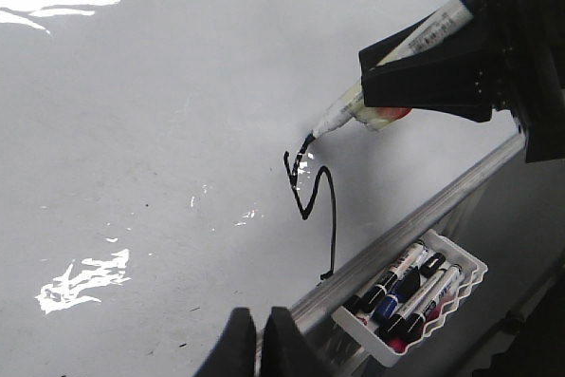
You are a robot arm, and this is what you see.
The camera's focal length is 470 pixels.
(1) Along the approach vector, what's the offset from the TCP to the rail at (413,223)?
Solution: Around 9.9in forward.
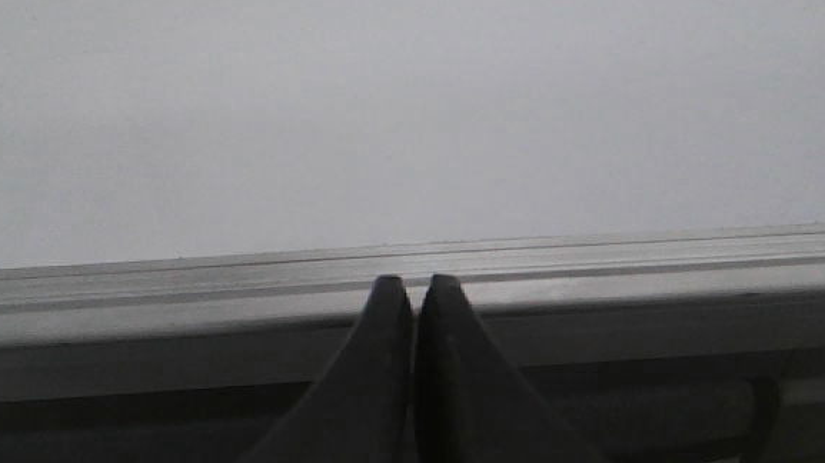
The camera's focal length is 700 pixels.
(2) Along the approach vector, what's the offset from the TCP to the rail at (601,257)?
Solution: Around 2.6in forward.
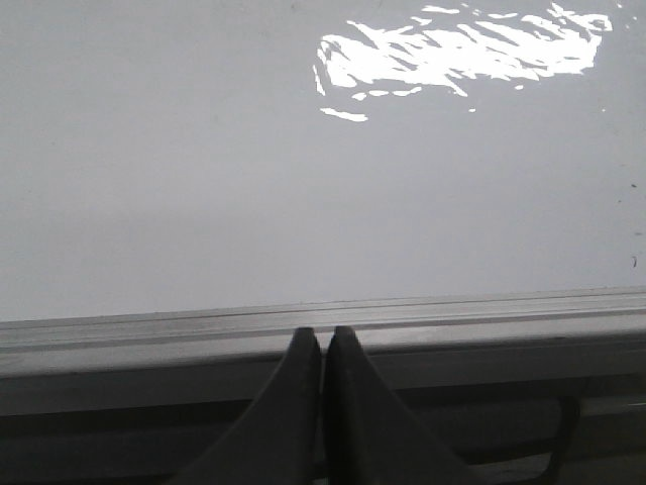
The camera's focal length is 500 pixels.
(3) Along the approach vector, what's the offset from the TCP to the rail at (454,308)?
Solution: Around 2.7in forward.
